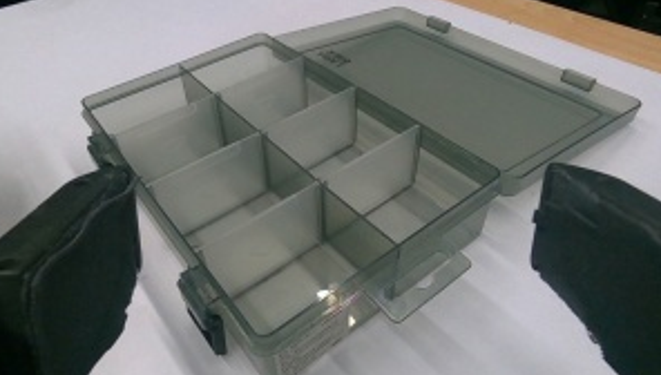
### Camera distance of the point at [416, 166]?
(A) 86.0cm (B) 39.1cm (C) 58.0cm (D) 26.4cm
D

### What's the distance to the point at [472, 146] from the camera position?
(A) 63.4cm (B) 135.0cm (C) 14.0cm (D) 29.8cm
D

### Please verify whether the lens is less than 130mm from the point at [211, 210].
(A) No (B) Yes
A

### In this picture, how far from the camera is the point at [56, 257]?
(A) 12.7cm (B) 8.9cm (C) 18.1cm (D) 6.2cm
D

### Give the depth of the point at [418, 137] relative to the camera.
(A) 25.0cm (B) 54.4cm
A

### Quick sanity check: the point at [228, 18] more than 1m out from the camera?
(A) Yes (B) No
B

